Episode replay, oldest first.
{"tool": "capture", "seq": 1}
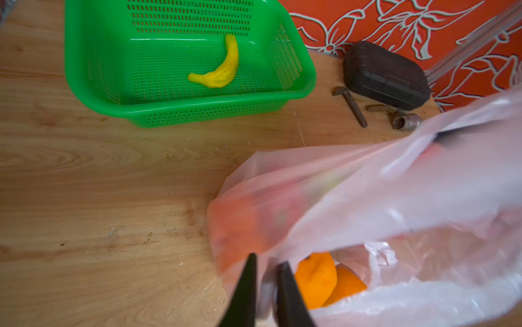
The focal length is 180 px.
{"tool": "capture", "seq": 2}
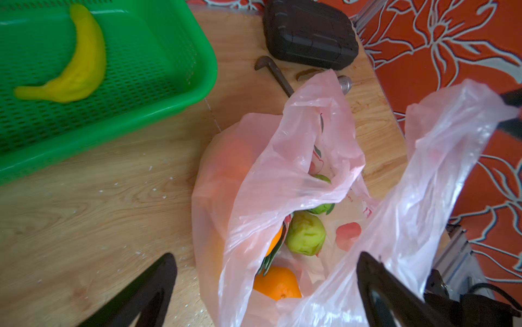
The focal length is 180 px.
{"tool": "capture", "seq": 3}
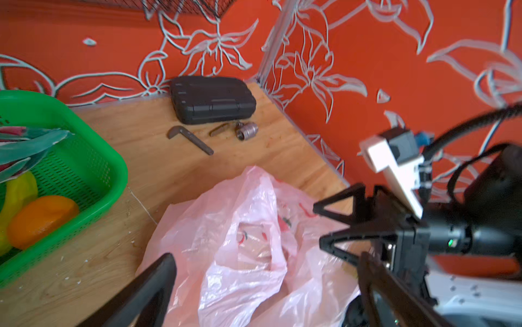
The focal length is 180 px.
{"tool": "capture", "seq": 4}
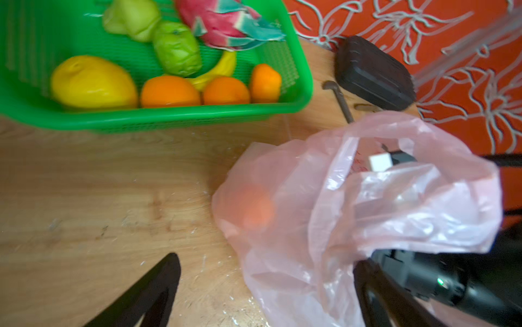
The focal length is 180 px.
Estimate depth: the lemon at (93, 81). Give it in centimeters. Around 19.8 cm
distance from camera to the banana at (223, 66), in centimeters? Around 32.3 cm
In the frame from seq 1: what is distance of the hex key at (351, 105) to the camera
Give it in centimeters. Around 49.3 cm
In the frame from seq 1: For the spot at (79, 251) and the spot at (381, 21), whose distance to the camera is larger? The spot at (381, 21)
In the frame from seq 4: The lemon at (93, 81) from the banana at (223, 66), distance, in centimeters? Around 18.3 cm
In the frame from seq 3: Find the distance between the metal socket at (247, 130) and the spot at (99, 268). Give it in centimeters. Around 41.8 cm
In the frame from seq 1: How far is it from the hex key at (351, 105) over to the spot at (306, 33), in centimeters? Around 23.7 cm
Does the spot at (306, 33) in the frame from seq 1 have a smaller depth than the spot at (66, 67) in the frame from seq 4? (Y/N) N
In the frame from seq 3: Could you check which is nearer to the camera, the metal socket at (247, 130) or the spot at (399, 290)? The spot at (399, 290)
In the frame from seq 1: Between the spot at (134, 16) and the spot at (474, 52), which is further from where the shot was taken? The spot at (474, 52)
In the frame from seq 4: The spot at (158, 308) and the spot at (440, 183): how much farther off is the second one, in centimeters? Around 3.0 cm
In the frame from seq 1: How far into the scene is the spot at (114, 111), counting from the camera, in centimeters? Around 22.3 cm
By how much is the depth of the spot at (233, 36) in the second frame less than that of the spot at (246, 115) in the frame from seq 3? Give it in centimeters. 20.0 cm
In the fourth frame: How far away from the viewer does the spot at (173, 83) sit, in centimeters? Around 24.0 cm
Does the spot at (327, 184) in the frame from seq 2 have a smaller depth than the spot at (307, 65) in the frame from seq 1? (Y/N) Y
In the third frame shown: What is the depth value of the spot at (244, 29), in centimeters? Around 62.4 cm
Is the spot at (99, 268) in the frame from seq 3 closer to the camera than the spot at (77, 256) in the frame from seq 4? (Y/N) N
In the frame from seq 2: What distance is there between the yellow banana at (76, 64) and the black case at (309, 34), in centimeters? Around 41.7 cm
